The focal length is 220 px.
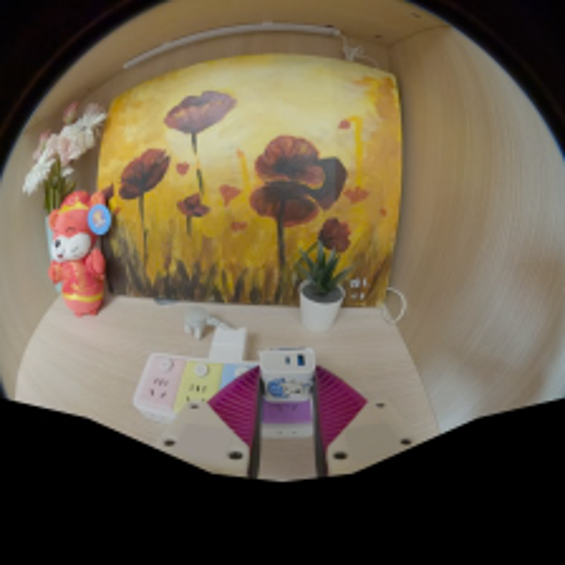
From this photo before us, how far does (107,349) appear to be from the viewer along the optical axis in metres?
0.235

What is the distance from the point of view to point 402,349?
268mm

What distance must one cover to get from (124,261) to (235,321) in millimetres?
222

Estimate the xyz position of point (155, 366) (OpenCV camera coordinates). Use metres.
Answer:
(-0.136, 0.091, 0.193)

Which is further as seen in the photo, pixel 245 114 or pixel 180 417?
pixel 245 114

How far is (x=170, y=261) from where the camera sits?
30.4cm

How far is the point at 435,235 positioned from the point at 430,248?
0.062 feet

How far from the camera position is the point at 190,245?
0.295m

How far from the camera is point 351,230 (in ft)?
0.938

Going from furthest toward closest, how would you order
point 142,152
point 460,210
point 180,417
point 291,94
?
point 142,152
point 291,94
point 460,210
point 180,417

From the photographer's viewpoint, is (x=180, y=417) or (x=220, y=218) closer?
(x=180, y=417)

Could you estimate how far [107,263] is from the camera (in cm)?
30.4

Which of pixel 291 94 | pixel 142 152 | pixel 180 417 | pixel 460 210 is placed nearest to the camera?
pixel 180 417

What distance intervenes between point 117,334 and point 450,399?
453 mm

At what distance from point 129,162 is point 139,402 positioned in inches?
13.03

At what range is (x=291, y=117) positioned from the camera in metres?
0.226

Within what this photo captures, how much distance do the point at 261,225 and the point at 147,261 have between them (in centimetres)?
19.2

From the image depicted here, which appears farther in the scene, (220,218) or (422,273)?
(220,218)

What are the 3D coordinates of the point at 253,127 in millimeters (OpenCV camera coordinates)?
(-38, -199, 232)

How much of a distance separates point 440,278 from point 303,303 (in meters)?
0.173

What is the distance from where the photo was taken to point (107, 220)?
0.827ft

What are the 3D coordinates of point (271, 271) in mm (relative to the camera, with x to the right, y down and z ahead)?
(-17, -15, 310)

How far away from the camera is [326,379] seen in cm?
13.1
